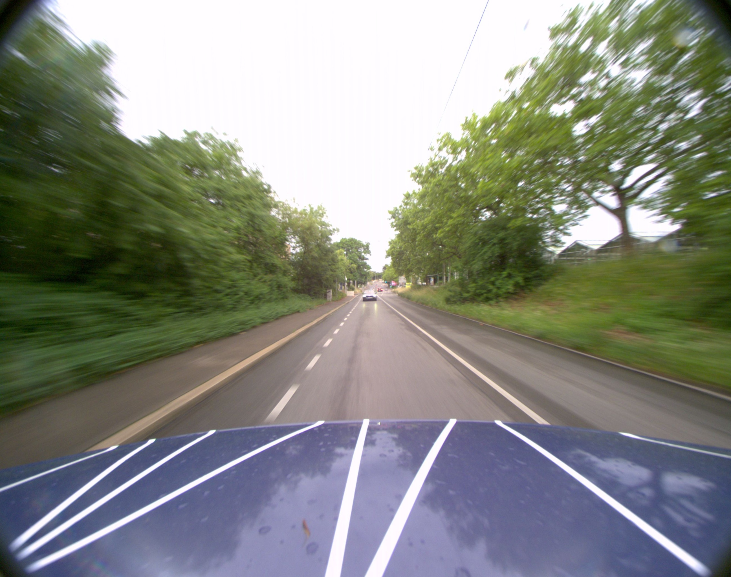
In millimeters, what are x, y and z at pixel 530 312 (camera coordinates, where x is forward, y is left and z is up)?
(9770, -6229, -786)

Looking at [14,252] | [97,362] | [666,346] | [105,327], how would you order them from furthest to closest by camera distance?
[14,252], [666,346], [105,327], [97,362]

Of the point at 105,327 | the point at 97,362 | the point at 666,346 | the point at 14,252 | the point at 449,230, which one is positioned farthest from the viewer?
the point at 449,230

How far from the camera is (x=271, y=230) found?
12.5 m

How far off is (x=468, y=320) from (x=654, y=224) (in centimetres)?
760

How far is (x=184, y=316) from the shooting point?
706cm

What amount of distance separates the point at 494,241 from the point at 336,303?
16.2 m

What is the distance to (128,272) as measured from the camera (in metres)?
5.92

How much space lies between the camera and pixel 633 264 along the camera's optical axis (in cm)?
973

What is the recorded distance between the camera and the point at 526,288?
1415 cm

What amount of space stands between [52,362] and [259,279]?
8908mm

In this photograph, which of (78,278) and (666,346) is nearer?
(666,346)

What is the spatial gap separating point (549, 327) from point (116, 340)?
11.4 m

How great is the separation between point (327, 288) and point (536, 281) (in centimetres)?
2487

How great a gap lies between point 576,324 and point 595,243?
1402 inches

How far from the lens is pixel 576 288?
10758 millimetres

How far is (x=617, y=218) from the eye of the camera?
11.7m

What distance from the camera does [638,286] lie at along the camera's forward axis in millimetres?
8689

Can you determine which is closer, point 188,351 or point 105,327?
point 105,327

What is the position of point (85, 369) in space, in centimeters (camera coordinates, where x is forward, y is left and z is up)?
(374, 410, -114)

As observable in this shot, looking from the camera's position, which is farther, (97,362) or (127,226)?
(127,226)

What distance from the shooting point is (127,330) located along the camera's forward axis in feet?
17.1

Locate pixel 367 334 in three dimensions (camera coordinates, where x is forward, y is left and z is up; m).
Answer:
(9.26, -0.02, -1.57)
